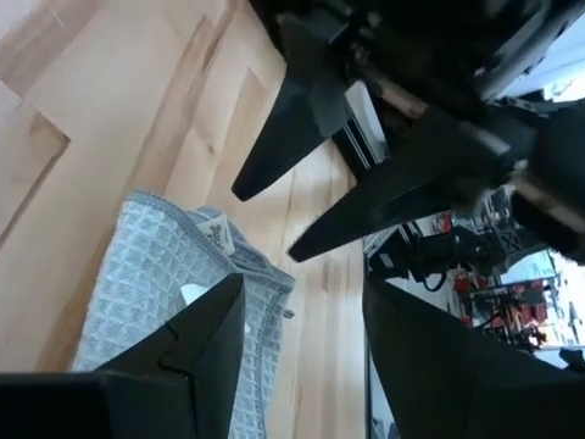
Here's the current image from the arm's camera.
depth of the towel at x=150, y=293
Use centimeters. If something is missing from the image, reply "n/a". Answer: 15.3 cm.
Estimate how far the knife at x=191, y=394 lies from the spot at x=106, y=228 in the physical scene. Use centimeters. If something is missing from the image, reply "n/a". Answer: n/a
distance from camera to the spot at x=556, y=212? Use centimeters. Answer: 13.8 cm.
